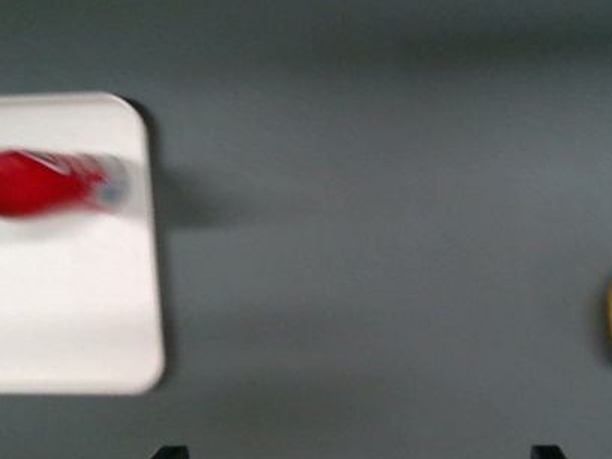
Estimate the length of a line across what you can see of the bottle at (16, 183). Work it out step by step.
Physical span ≈ 4.5 cm
Opposite edges: (16, 150), (16, 216)
Span in the image = 216 - 150 = 66 px
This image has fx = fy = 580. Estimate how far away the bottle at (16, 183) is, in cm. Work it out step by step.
Distance = focal length * physical span / span in the image = 580 * 4.5 / 66 = 39.5 cm
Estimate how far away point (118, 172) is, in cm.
49.1
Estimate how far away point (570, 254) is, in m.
0.486
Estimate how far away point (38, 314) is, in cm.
51.6
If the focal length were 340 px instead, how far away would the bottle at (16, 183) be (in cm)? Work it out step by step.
Distance = focal length * physical span / span in the image = 340 * 4.5 / 66 = 23.2 cm
